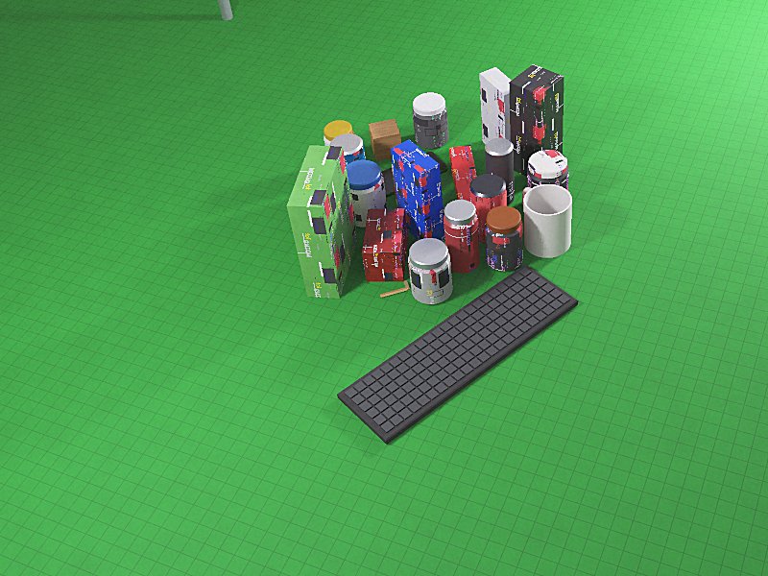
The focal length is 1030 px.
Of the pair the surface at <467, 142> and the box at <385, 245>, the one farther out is the surface at <467, 142>.
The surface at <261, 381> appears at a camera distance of 5.8 feet.
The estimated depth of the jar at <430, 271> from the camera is 5.8 feet.
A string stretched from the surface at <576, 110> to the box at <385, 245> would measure 2.0 feet.
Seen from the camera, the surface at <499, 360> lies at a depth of 5.7 feet.
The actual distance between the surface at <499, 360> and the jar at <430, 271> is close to 0.6 feet.
